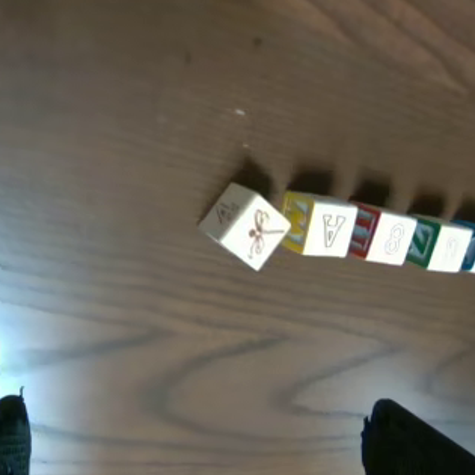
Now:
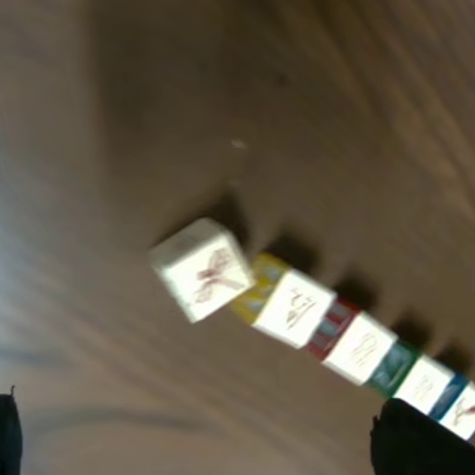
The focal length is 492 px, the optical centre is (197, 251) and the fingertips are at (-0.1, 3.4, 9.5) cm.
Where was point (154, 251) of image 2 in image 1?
[203, 224]
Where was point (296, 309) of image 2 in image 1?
[331, 229]
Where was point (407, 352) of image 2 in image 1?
[430, 226]
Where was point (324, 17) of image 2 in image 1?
out of view
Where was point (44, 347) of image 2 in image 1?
[145, 329]
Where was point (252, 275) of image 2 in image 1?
[287, 214]
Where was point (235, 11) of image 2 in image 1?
[202, 0]
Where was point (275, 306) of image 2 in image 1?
[314, 233]
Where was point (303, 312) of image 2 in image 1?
[338, 229]
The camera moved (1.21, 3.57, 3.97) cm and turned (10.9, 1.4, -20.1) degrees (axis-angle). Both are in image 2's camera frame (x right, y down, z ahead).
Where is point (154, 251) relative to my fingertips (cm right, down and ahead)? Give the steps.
Same point in image 1: (203, 224)
Lens distortion: small
With the camera's turn undone = (203, 224) rotated by (-10.9, -1.4, 20.1) degrees = (184, 318)
Disparity in y = 318 - 251 = 67 px
Pixels from centre = 318 - 251 = 67 px
Depth = (focal length * move down - pixels from centre * move ahead) / disparity = (492 * 3.57 - 67 * 3.97) / 67 = (1756.44 - 265.99) / 67 = 1490.45 / 67 = 22.2 cm
Right of the camera = (x - centre x) * depth / focal length = (154 - 197) * 22.2 / 492 = -1.9 cm
Down from the camera = (y - centre y) * depth / focal length = (251 - 251) * 22.2 / 492 = 0.0 cm
Offset = (right, down, depth) - fingertips = (-1.9, 0.0, 22.2) - (-0.1, 3.4, 9.5) = (-1.8, -3.4, 12.7) cm
Between the fingers? no
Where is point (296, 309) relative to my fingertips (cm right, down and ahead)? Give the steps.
Same point in image 1: (331, 229)
Lens distortion: small
With the camera's turn undone = (331, 229) rotated by (-10.9, -1.4, 20.1) degrees = (304, 367)
Disparity in y = 367 - 309 = 58 px
Pixels from centre = 367 - 251 = 116 px
Depth = (focal length * move down - pixels from centre * move ahead) / disparity = (492 * 3.57 - 116 * 3.97) / 58 = (1756.44 - 460.52) / 58 = 1295.92 / 58 = 22.3 cm
Right of the camera = (x - centre x) * depth / focal length = (296 - 197) * 22.3 / 492 = 4.5 cm
Down from the camera = (y - centre y) * depth / focal length = (309 - 251) * 22.3 / 492 = 2.6 cm
Offset = (right, down, depth) - fingertips = (4.5, 2.6, 22.3) - (-0.1, 3.4, 9.5) = (4.6, -0.8, 12.8) cm
Between the fingers? no
